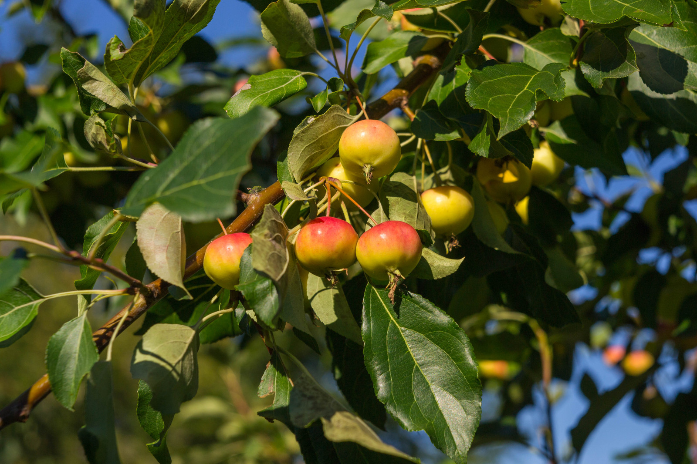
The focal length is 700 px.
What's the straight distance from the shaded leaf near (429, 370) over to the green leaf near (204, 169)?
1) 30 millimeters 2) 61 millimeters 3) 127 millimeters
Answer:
3
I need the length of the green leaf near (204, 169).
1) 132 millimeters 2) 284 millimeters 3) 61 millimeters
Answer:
3
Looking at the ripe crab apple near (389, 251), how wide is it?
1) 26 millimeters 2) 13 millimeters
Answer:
1
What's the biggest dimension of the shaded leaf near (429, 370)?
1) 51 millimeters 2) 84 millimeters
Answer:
2
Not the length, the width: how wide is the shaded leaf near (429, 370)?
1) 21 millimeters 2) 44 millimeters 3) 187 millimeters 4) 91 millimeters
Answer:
2
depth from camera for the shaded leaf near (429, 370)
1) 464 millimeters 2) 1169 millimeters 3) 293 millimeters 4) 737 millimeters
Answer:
3
